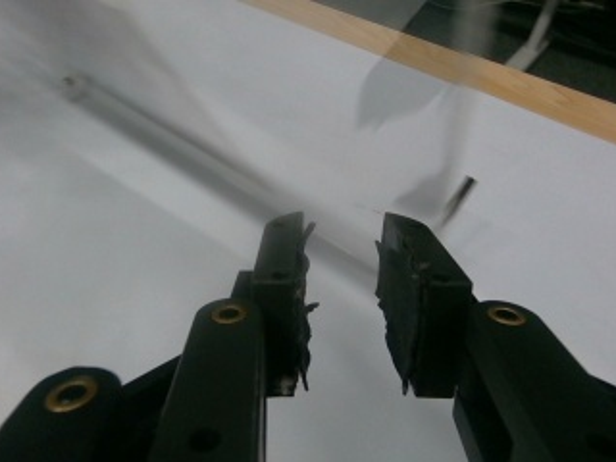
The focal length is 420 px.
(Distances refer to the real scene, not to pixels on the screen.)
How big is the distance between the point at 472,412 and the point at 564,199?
0.258 m

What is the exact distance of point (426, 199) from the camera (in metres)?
0.277

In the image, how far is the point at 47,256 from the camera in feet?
0.808

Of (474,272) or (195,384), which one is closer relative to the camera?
(195,384)

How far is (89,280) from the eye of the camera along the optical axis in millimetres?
238

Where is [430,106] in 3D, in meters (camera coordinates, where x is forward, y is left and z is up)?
(0.337, -0.098, 0.100)

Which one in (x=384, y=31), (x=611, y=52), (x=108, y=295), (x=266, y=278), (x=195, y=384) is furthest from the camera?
(x=611, y=52)

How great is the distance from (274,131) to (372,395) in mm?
201

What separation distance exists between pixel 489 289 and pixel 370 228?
0.252 feet

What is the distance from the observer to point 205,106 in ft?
1.098

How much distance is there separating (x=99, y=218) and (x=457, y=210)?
0.230m

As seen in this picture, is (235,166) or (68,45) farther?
(68,45)

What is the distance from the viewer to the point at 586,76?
4.865 feet

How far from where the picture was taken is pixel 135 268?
9.53 inches

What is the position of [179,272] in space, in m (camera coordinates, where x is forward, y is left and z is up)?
(0.241, 0.074, -0.024)

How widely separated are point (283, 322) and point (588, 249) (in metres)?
0.250

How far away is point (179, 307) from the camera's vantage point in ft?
0.748

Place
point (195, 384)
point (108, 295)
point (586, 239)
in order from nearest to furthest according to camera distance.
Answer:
1. point (195, 384)
2. point (108, 295)
3. point (586, 239)

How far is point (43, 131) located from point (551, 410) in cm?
36.4

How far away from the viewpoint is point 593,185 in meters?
0.286

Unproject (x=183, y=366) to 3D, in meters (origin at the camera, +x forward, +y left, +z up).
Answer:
(0.059, 0.018, -0.019)

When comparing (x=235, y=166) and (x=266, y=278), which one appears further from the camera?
(x=235, y=166)

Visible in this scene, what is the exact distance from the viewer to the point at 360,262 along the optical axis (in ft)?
0.810
